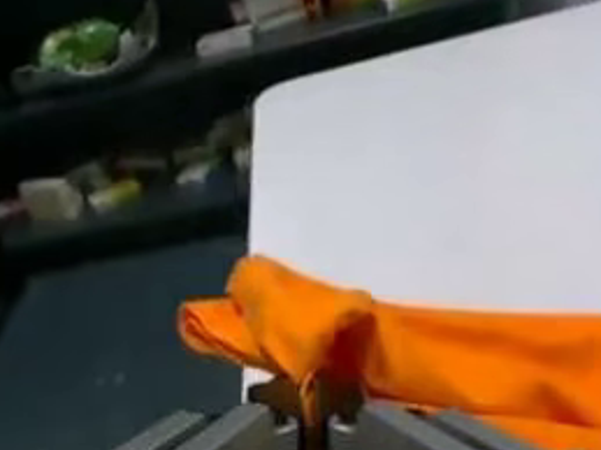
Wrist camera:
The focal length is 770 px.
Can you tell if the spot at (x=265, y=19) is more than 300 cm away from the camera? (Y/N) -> N
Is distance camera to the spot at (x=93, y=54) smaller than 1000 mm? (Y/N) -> N
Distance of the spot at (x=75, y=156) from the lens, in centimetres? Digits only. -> 204.0
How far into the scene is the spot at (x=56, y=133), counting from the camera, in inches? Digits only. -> 79.5
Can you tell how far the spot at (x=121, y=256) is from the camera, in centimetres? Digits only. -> 199.2
